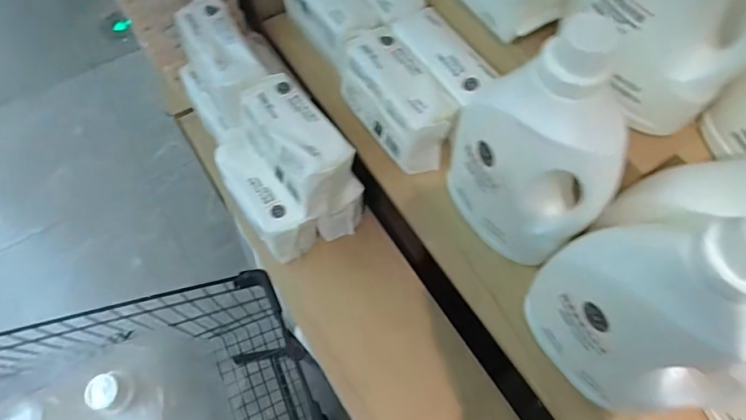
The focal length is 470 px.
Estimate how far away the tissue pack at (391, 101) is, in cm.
67.2
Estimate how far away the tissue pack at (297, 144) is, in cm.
66.7
